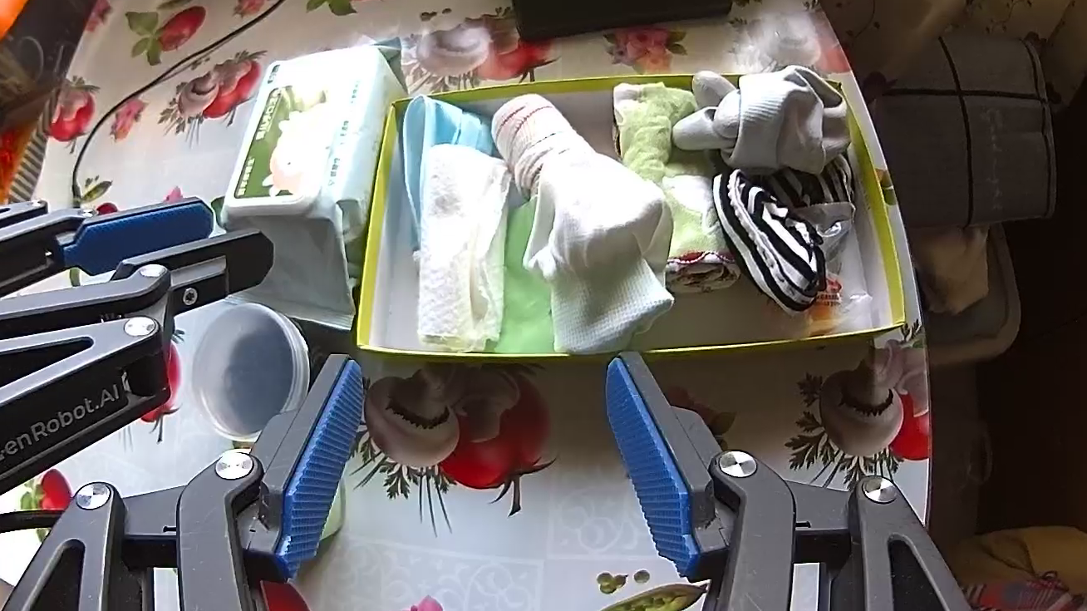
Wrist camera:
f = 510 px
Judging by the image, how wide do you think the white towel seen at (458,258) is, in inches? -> 1.7 in
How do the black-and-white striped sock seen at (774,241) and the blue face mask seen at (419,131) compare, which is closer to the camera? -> the black-and-white striped sock
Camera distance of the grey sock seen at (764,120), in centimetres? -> 22.0 cm
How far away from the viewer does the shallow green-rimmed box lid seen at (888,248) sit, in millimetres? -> 207 mm
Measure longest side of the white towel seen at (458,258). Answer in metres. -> 0.104 m
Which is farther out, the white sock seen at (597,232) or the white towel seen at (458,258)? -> the white towel
